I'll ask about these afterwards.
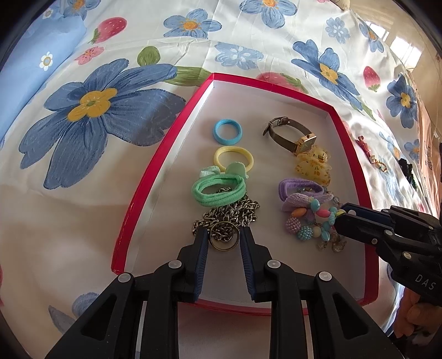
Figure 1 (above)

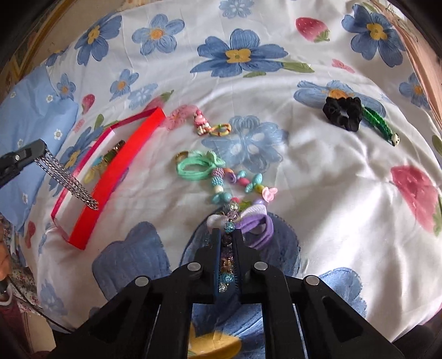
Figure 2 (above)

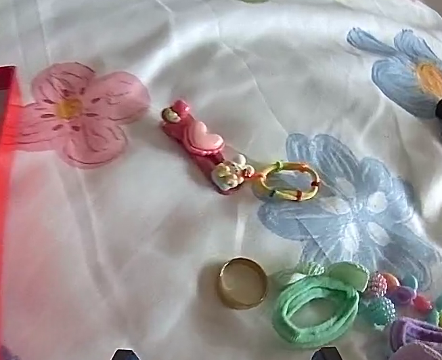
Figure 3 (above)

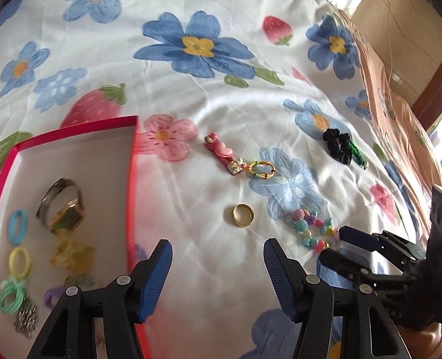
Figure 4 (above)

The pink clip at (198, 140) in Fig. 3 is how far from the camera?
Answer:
roughly 21.5 centimeters
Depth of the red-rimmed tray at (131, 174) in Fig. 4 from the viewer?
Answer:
roughly 14.9 centimeters
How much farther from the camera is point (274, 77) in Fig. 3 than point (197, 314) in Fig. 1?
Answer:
18.1 centimeters
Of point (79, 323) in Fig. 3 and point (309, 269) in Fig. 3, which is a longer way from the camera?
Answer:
point (309, 269) in Fig. 3
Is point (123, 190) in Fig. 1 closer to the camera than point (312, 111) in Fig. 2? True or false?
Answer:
true
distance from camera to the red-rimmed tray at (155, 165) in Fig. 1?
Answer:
roughly 13.2 centimeters
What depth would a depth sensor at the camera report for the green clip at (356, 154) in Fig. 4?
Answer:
roughly 31.1 centimeters
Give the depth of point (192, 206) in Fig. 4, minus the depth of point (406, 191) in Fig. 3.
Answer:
-6.5 centimeters
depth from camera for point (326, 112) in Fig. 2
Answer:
roughly 18.3 centimeters
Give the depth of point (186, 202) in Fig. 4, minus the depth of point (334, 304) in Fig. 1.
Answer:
13.4 centimeters
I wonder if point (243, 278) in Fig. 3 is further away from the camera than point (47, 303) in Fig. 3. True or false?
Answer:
true
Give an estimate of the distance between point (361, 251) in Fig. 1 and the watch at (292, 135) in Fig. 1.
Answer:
roughly 16.4 centimeters
